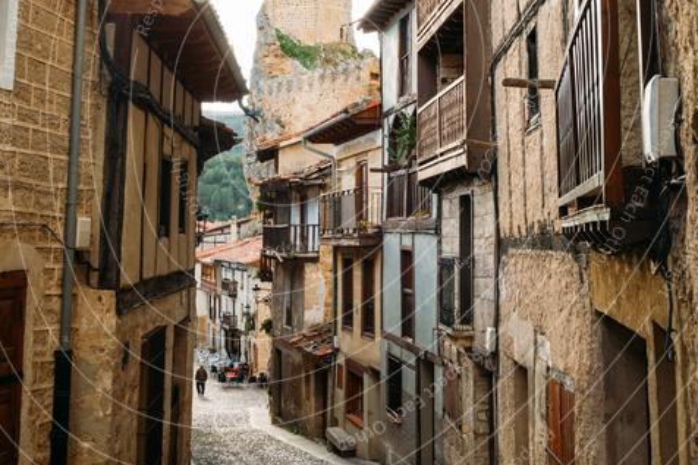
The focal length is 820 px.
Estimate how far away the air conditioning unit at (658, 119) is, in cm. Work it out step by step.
Endpoints: (659, 75), (659, 162)
Actual span ≈ 37.4 cm
Span in the image = 162 − 75 = 87 px
Depth = focal length × actual span ÷ span in the image = 820 × 37.4 ÷ 87 = 352.5 cm
